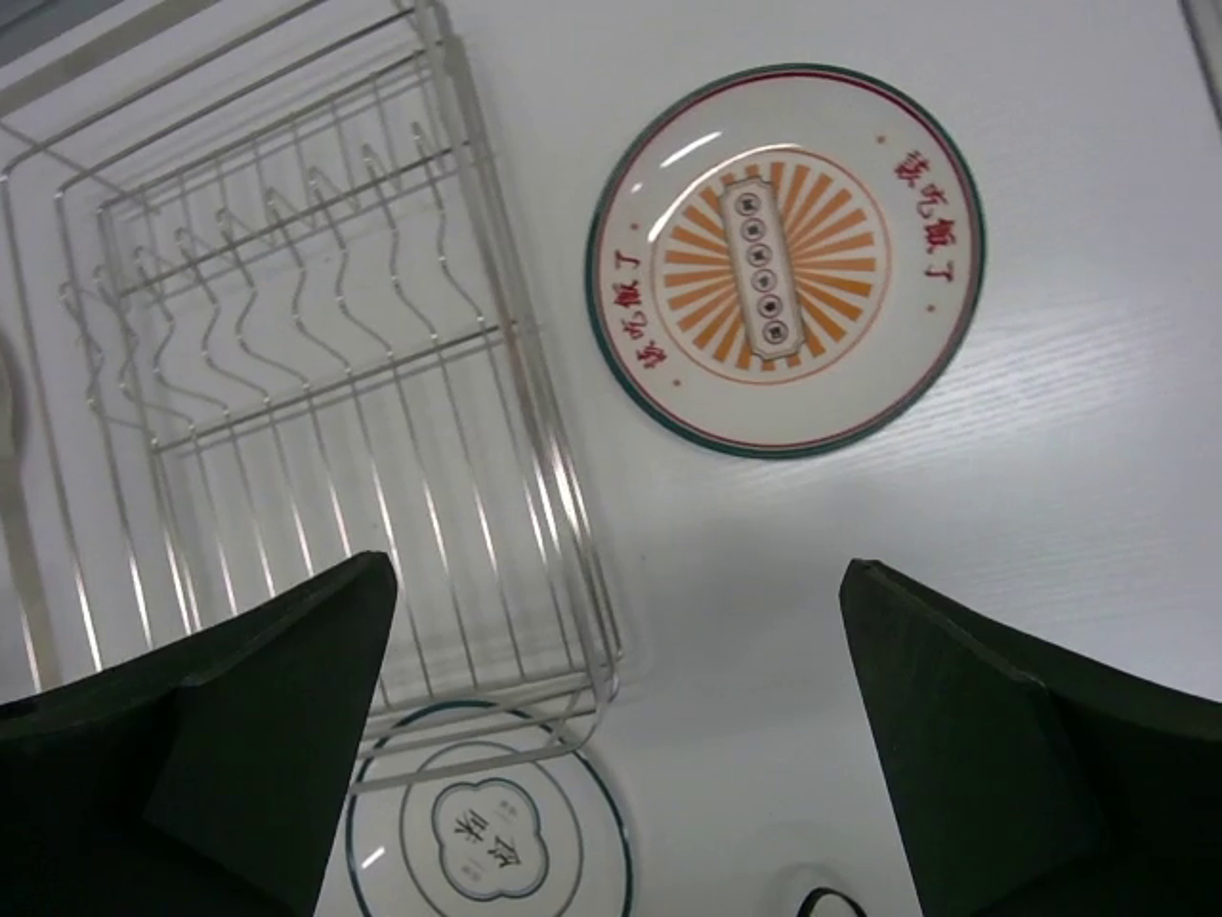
Input: Of the rack and the patterned plate at (787, 249), which sits deeper in the scene? Use a full sentence.
Output: When the rack and the patterned plate at (787, 249) are compared by camera distance, the farther is the rack.
Input: Determine whether the patterned plate at (787, 249) is narrower than 8 centimeters. (yes/no)
Output: No
